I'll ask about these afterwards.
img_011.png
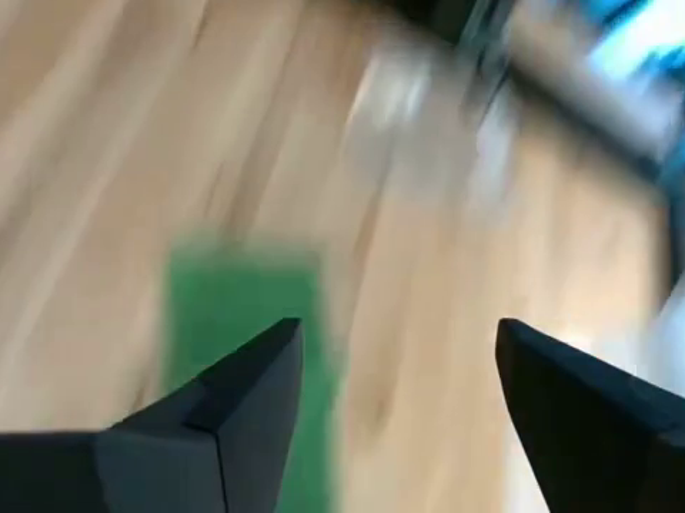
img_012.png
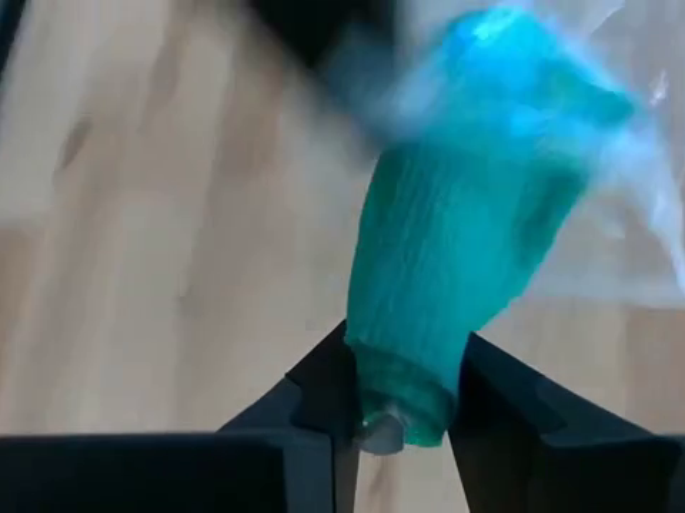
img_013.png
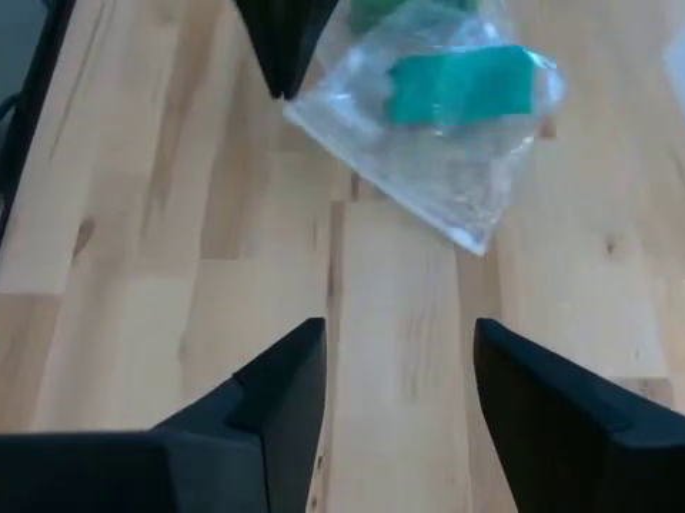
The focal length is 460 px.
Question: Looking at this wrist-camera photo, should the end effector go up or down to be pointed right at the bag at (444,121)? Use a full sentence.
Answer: For the fingers to point right at the bag at (444,121), the wrist-cam view says move up.

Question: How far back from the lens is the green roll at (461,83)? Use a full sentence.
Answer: The green roll at (461,83) lies at roughly 36.1 cm from the camera.

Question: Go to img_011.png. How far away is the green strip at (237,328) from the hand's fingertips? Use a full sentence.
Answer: Measured at the fingertips, my distance to the green strip at (237,328) is 18.8 cm.

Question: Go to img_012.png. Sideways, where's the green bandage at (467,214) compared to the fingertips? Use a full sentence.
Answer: To line the gripper up with the green bandage at (467,214), it needs to move 0.9 cm right.

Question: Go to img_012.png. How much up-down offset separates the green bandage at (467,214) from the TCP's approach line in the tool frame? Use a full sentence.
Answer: Measured in the wrist cam image, the green bandage at (467,214)'s vertical distance from the end effector's aim line is 3.4 cm up.

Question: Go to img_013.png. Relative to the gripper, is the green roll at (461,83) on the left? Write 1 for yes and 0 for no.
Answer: 0

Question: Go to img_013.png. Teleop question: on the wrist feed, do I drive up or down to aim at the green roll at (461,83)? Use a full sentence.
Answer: In my own camera frame, to point at the green roll at (461,83) I have to go up.

